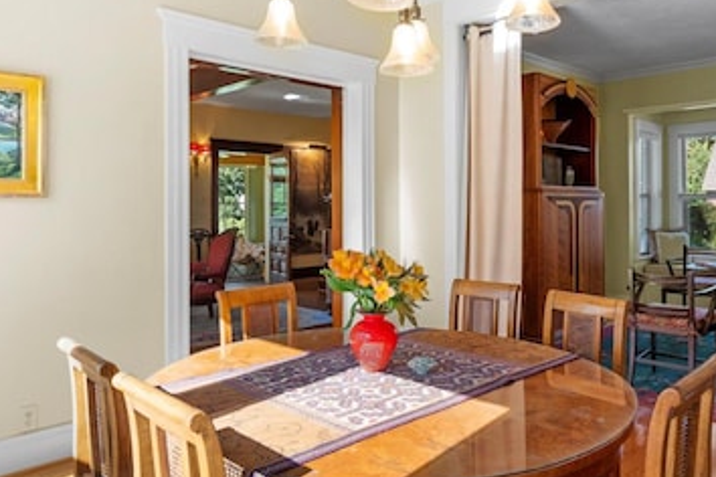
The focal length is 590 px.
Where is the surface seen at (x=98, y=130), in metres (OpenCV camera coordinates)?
(-1.25, -0.55, 3.17)

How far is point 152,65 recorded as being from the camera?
3304mm

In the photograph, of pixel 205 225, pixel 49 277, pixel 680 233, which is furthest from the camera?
pixel 205 225

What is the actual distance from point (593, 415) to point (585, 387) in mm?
226

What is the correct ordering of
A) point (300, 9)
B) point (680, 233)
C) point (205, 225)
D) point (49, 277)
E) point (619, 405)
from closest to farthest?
point (619, 405), point (49, 277), point (300, 9), point (680, 233), point (205, 225)

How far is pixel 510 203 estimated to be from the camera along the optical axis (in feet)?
12.8

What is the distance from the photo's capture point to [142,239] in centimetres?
333

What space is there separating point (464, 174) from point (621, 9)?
1795 millimetres

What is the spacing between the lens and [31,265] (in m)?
3.03

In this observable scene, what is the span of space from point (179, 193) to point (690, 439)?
2.87m

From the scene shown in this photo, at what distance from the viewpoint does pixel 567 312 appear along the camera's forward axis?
2.20 m

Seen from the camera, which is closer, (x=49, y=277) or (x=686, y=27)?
(x=49, y=277)

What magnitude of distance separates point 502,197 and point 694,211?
3.90m

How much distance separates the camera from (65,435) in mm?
3146

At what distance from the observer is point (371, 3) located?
172cm

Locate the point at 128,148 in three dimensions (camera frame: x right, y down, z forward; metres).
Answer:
(-1.14, -0.47, 3.26)

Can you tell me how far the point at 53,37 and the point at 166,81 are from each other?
526mm

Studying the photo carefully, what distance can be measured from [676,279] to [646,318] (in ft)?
1.28

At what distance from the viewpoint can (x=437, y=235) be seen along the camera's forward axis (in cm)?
413

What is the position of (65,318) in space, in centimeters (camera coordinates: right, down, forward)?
(-135, 37, 313)

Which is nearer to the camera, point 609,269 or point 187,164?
point 187,164

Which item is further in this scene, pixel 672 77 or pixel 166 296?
pixel 672 77

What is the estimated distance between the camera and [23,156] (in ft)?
9.75
